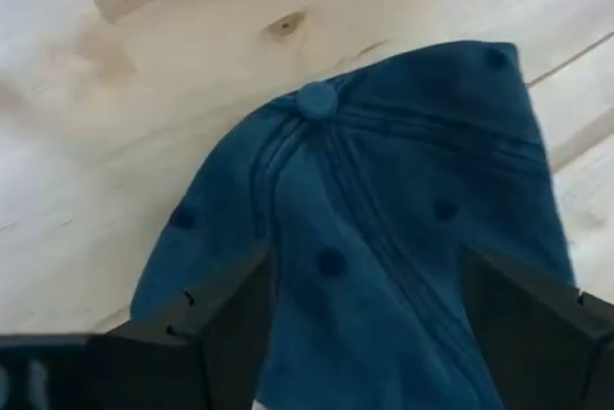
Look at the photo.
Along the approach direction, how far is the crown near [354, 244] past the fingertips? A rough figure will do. 0.05 meters
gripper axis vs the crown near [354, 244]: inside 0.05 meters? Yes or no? Yes
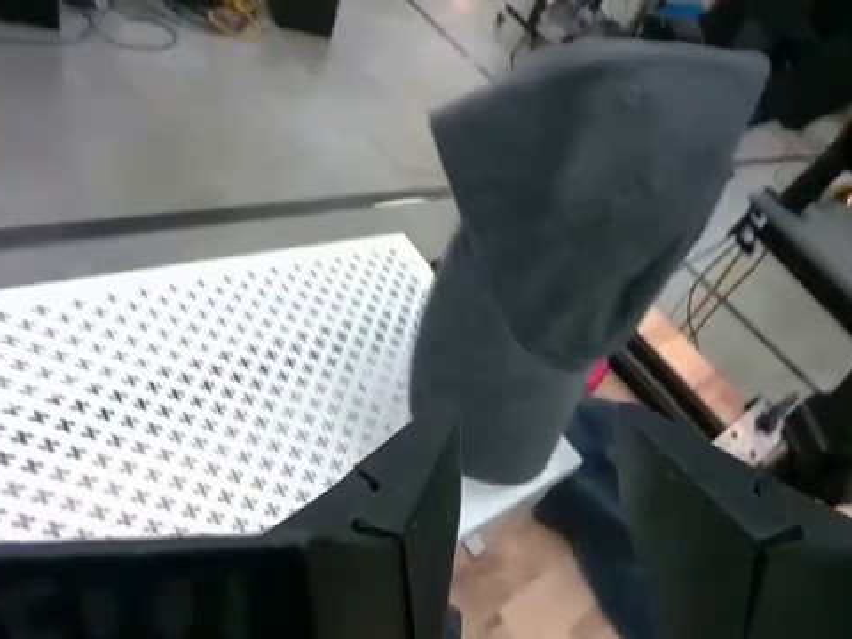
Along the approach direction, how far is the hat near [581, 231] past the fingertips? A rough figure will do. 0.13 meters
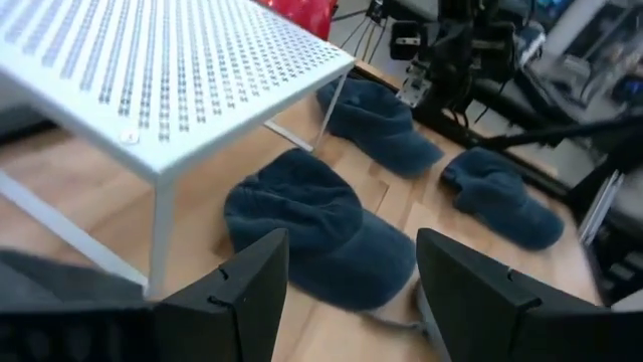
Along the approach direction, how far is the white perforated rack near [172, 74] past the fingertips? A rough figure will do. 0.14 meters
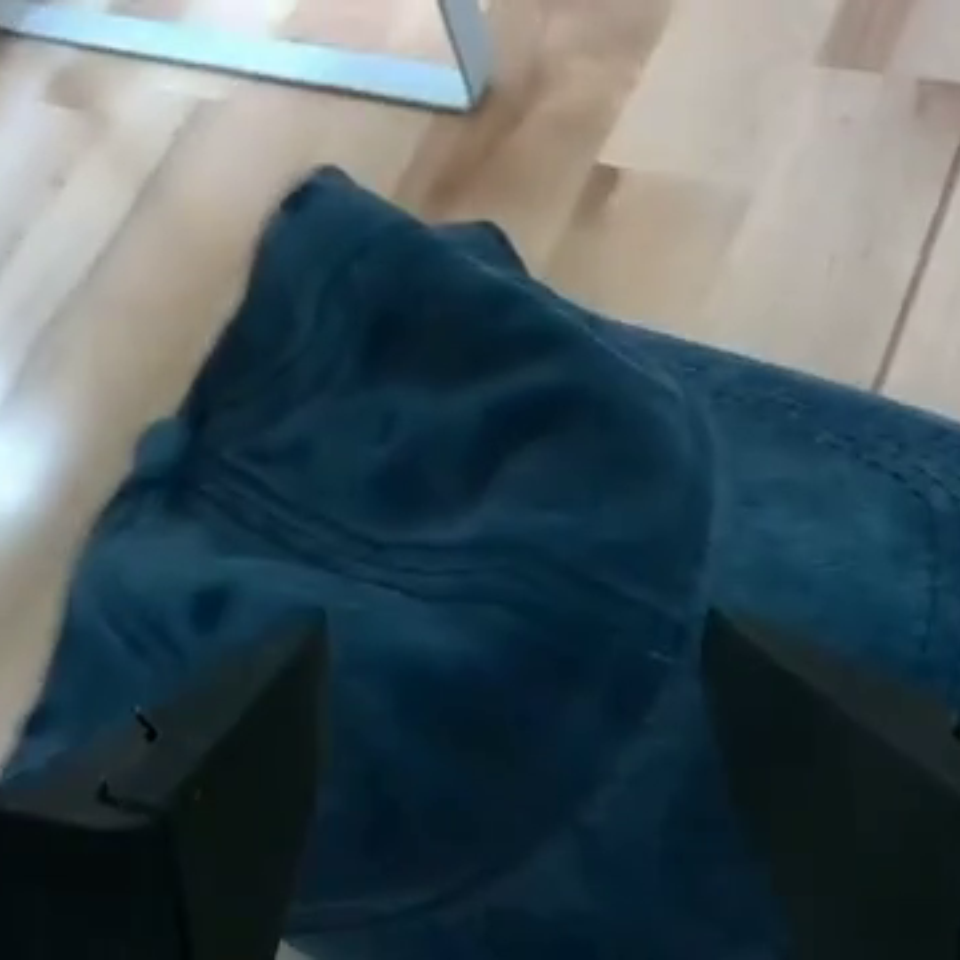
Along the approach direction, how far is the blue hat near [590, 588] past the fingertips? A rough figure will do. 0.03 meters
